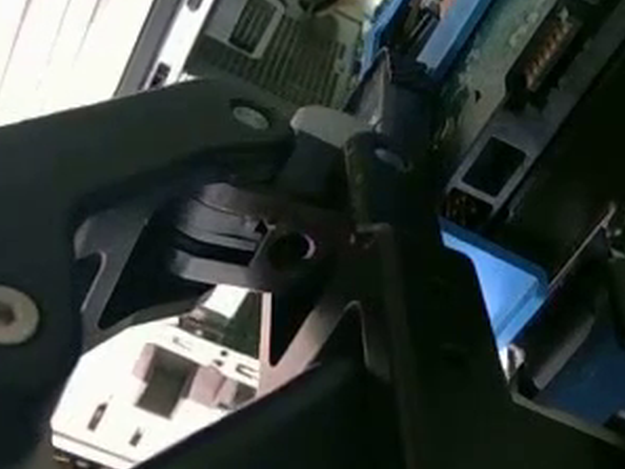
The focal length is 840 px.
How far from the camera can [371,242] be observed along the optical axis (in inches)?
3.77

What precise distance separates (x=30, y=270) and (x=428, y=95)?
87 millimetres

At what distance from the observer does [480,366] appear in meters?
0.082

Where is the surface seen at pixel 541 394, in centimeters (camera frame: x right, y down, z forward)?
(3.4, 2.4, 12.3)

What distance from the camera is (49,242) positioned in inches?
3.15

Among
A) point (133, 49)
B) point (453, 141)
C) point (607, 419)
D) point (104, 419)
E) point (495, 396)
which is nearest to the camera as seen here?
point (495, 396)

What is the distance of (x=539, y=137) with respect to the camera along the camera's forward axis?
12.3 cm

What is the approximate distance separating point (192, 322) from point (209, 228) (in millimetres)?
370

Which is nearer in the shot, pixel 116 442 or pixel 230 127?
pixel 230 127

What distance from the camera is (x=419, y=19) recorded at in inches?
6.85

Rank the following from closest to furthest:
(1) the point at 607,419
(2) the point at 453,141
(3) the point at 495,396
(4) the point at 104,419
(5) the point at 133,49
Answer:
(3) the point at 495,396 < (1) the point at 607,419 < (2) the point at 453,141 < (5) the point at 133,49 < (4) the point at 104,419

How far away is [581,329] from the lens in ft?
0.399

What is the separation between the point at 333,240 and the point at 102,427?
0.733 metres

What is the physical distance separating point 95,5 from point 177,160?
0.489 metres

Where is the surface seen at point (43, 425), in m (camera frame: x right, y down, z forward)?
(-0.022, 0.015, 0.072)

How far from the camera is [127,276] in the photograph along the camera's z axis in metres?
0.103

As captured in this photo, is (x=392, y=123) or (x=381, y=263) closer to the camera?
(x=381, y=263)

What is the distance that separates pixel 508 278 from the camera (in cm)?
12.9

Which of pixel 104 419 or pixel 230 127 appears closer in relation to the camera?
pixel 230 127

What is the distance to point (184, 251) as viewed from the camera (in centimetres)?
10.9

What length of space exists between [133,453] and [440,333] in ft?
2.542

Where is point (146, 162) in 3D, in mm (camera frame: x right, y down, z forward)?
(-18, -8, 94)

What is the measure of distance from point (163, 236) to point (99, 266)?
0.039 feet
